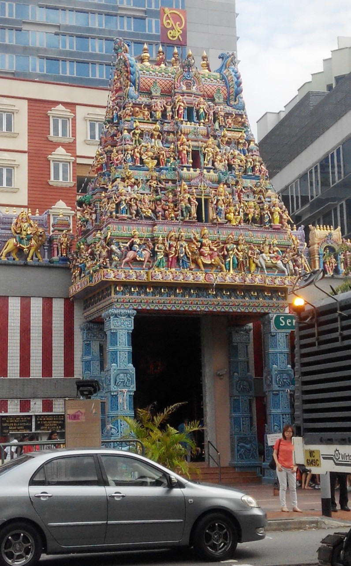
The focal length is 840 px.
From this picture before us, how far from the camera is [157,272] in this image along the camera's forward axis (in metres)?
24.2

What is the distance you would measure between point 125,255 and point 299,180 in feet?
84.7

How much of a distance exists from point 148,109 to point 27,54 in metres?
45.8

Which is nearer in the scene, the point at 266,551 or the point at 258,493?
the point at 266,551

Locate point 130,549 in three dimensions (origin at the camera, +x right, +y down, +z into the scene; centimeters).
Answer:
(-63, 374, 1182)

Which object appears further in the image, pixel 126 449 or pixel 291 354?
pixel 291 354

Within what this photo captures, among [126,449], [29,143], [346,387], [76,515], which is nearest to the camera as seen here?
[346,387]

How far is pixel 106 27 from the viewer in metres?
70.9

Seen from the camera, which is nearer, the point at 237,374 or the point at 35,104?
the point at 237,374

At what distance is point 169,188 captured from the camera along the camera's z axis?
25.8 meters

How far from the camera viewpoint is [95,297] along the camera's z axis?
84.5 ft

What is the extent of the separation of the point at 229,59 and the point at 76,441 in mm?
15739

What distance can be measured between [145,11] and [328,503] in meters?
61.1

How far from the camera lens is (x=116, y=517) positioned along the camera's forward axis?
1171cm

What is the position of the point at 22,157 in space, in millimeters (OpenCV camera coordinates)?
(-7791, -6367, 42812)

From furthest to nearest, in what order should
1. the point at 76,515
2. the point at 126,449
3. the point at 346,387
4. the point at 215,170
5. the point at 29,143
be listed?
the point at 29,143
the point at 215,170
the point at 126,449
the point at 76,515
the point at 346,387

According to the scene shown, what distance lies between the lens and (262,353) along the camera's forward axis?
94.4 ft

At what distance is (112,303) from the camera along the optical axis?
24.1m

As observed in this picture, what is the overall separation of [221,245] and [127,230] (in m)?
2.92

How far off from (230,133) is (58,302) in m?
7.85

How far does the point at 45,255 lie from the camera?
27344 mm

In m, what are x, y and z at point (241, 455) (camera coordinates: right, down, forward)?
(2.10, 5.48, 26.84)

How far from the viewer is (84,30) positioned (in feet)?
232
